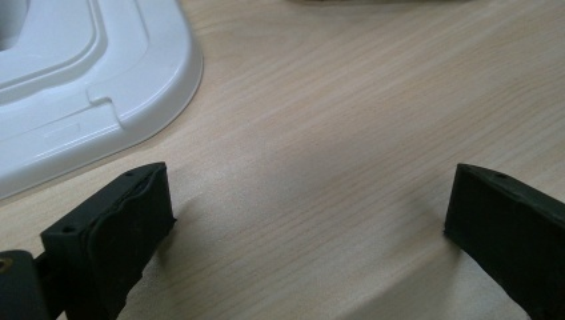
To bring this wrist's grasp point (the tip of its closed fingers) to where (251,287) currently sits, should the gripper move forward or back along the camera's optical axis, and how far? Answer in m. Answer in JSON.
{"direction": "back", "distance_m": 0.024}

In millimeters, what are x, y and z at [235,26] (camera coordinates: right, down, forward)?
(-23, -65, 140)

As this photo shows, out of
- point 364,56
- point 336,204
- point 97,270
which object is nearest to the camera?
point 97,270

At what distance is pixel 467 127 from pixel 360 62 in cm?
5.2

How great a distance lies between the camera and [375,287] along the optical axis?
0.296ft

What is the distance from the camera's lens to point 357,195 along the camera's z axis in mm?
103

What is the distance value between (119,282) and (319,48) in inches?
4.65

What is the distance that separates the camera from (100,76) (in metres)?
0.117

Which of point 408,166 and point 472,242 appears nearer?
point 472,242

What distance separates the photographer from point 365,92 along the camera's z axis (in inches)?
4.84

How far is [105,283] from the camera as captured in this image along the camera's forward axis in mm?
59

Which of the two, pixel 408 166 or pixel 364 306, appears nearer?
pixel 364 306

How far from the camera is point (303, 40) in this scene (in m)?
0.136

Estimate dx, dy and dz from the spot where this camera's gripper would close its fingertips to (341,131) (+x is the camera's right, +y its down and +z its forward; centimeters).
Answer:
(1.4, -1.9, 0.1)

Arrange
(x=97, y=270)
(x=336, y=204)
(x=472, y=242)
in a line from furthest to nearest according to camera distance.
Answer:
(x=336, y=204), (x=472, y=242), (x=97, y=270)

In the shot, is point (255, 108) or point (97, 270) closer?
point (97, 270)

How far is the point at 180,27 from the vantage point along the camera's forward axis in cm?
12.3

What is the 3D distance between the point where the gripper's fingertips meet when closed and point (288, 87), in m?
0.041

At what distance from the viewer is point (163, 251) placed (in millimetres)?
95

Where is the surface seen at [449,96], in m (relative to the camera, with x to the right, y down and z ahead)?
(0.071, -0.027, 0.122)

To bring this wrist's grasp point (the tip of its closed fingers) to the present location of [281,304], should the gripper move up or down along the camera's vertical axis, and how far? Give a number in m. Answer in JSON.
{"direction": "down", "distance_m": 0.037}

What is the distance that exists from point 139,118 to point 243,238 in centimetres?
5.7

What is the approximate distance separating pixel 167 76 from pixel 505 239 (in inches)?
4.60

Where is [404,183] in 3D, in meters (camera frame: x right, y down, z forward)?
(0.044, 0.008, 0.105)

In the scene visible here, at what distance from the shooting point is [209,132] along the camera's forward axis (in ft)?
0.375

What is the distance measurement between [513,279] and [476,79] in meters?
0.092

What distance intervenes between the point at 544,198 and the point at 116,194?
0.098 meters
